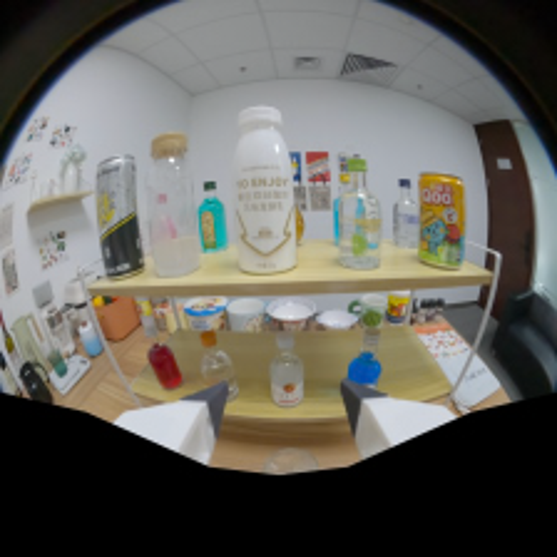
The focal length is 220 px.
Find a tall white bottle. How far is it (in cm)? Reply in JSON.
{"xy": [264, 190], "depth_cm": 15.6}
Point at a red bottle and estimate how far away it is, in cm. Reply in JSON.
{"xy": [162, 364], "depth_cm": 24.0}
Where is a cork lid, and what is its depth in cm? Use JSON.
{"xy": [170, 145], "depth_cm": 15.5}
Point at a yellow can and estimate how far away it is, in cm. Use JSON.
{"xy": [441, 220], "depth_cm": 15.1}
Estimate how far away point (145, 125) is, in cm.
101.9
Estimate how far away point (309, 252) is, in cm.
25.6
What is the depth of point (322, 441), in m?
0.308
